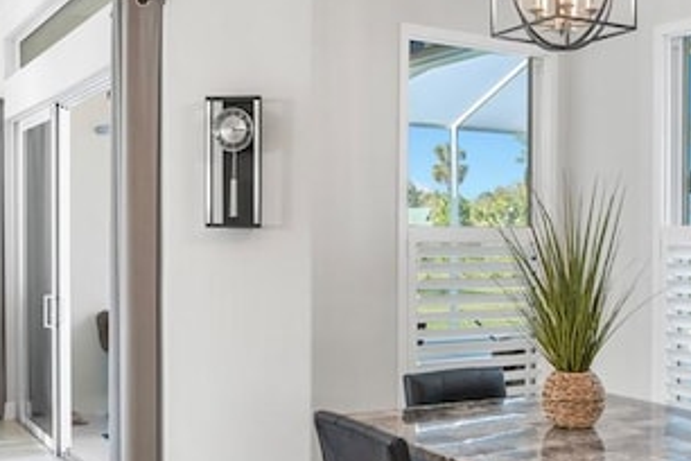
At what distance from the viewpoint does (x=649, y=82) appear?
4208 mm

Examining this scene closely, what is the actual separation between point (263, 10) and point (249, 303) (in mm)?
1220

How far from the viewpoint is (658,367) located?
4158mm

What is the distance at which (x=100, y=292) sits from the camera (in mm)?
6128

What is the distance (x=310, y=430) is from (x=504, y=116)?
175cm

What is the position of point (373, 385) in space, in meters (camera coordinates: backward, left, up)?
(-4.15, -0.12, -0.67)

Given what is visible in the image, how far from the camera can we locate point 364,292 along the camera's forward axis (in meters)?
4.14

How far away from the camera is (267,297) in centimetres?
405

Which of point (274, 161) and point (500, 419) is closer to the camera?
point (500, 419)

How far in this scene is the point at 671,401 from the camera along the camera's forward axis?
4.10 meters

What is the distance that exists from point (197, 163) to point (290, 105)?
0.48m

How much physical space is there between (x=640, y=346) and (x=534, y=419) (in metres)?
1.54

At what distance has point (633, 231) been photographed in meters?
4.30

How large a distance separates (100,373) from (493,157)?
3.07 meters

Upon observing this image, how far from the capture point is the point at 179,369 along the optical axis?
4.21 metres

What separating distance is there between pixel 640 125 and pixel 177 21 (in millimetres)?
2069

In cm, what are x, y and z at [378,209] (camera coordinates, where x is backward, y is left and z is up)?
(-419, -15, 9)

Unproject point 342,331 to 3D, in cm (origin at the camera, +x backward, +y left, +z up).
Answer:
(-408, 1, -43)

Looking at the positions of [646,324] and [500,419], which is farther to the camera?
[646,324]

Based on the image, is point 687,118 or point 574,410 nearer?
point 574,410

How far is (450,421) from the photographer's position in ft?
9.40
